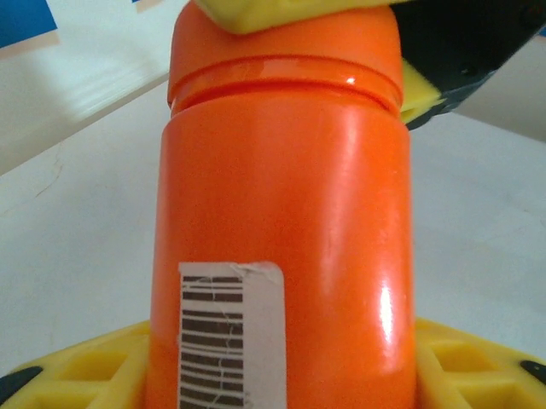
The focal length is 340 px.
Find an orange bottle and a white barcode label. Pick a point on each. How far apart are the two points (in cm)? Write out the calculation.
Orange bottle: pixel (281, 213), depth ≈ 5.3 cm
White barcode label: pixel (231, 332), depth ≈ 5.3 cm
Offset across the image ≈ 2.0 cm
Depth offset = 5.3 − 5.3 = 0.0 cm
Straight-line distance = √(offset across the image² + depth offset²) = √(2.0² + 0.0²) = 2.0 cm
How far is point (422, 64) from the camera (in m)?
0.110
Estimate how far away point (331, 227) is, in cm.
5.3
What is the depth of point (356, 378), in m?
0.052
